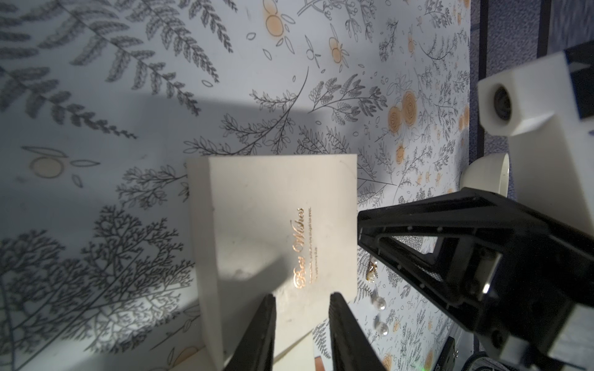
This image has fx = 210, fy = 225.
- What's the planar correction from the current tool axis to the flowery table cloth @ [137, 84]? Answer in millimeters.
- left 69mm and up 84mm
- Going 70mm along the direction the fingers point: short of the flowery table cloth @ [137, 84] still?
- no
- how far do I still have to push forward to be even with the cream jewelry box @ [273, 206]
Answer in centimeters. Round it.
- roughly 2cm
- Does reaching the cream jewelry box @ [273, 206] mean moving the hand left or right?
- left
